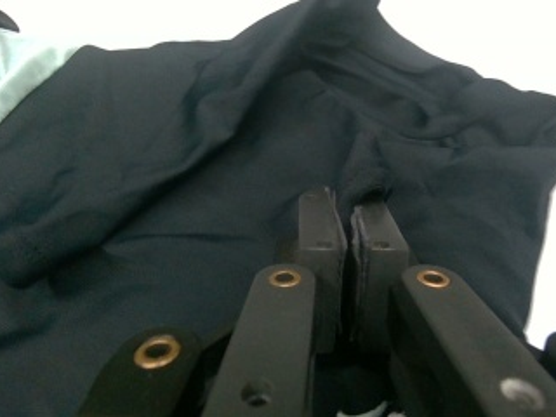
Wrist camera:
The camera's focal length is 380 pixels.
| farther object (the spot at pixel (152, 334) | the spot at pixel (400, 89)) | The spot at pixel (400, 89) |
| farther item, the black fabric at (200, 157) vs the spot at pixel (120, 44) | The spot at pixel (120, 44) |
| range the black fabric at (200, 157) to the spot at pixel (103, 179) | 42 mm |
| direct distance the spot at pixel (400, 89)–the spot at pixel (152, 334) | 193 mm |
